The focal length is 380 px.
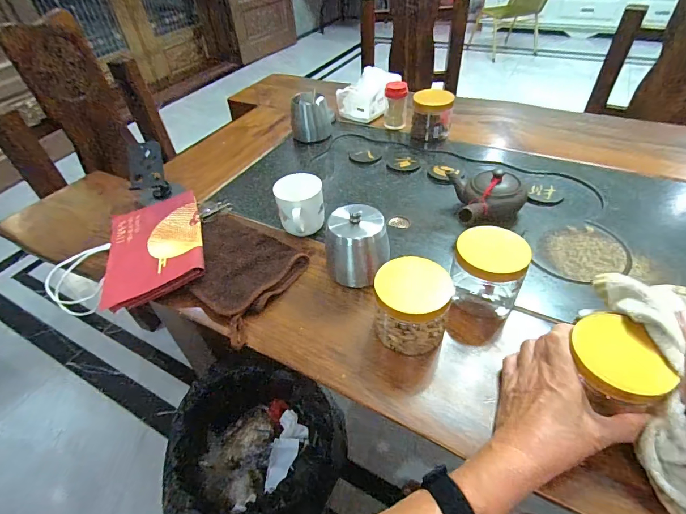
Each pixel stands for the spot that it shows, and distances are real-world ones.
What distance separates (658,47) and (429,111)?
880 mm

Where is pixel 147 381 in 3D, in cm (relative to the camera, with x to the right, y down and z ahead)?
(-64.7, 41.3, 124.2)

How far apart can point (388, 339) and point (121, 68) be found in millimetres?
1153

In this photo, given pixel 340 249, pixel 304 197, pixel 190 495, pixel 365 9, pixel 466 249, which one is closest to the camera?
pixel 466 249

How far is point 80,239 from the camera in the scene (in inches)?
28.90

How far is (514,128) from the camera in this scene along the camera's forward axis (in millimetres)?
800

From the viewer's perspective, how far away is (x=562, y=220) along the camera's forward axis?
22.92 inches

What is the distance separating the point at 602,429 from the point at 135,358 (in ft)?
4.44

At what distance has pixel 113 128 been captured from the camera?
1.11 metres

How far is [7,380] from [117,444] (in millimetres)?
469

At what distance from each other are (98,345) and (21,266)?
59.7 centimetres

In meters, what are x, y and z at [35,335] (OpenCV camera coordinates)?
(-1.073, 0.274, 1.314)

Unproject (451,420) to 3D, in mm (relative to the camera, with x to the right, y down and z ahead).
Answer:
(110, 166, 380)

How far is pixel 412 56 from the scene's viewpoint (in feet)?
5.00

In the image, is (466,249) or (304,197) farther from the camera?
(304,197)

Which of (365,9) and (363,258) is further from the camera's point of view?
(365,9)

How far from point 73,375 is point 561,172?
1.42m

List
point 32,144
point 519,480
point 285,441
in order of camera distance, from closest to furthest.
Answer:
point 519,480 → point 285,441 → point 32,144

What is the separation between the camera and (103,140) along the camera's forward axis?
109.2 centimetres

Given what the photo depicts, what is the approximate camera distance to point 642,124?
78.6 cm

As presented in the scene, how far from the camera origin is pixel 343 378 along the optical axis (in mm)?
415

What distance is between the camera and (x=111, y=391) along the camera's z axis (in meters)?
1.13
